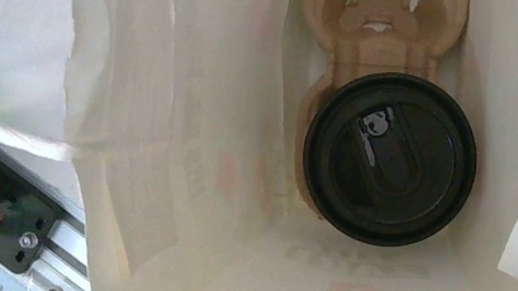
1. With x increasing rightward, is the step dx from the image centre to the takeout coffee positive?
Yes.
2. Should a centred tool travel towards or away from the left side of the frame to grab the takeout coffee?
Away from.
